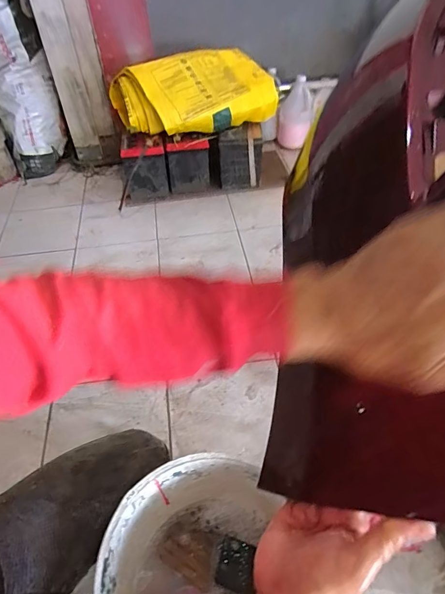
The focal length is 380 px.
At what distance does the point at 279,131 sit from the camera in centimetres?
190.4

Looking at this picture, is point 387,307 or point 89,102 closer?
point 387,307

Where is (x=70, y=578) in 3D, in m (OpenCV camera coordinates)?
(-0.202, 0.373, 0.463)

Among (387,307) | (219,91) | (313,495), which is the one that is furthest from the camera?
(219,91)

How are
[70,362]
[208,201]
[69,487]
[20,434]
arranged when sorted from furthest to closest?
[208,201], [20,434], [69,487], [70,362]

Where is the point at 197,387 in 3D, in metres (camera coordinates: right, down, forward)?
(-0.067, 0.235, 0.963)

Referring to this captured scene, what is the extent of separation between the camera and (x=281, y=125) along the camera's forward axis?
6.124ft

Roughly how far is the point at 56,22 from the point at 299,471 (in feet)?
5.437

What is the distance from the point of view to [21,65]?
1.473 meters

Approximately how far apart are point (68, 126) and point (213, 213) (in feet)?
2.437

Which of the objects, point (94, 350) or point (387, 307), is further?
point (94, 350)

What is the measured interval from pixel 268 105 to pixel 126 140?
54.1 centimetres

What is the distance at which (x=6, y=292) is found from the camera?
266mm

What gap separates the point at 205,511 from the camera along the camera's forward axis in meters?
0.626

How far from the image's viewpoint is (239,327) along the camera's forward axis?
26.8 centimetres

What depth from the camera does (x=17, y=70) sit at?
1.475 m

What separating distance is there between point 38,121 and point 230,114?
792 millimetres

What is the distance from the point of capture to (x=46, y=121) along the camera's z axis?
161.9 centimetres

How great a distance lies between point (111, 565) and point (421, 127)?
59.6 centimetres

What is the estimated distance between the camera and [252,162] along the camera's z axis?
1531 mm

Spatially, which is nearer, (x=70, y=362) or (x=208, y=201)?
(x=70, y=362)

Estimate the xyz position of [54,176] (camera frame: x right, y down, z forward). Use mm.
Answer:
(-733, -514, 1683)

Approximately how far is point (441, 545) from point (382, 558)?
608mm
